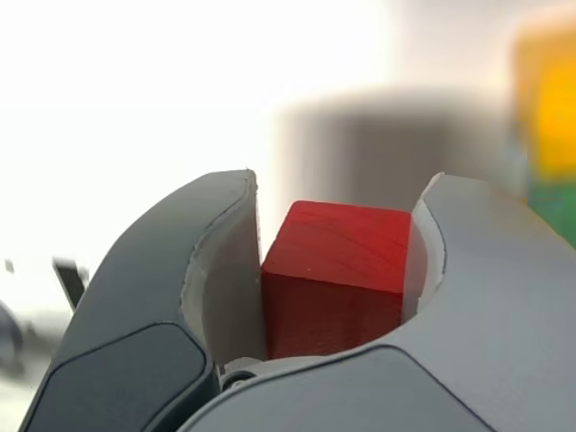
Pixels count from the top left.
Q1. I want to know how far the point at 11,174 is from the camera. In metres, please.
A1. 0.271

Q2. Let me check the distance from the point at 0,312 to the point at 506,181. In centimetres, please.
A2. 36.3

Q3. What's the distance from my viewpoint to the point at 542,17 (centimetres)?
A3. 17.2

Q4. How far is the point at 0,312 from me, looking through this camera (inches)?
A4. 13.8

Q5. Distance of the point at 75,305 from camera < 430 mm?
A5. yes

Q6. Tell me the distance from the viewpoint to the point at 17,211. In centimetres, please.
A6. 28.8

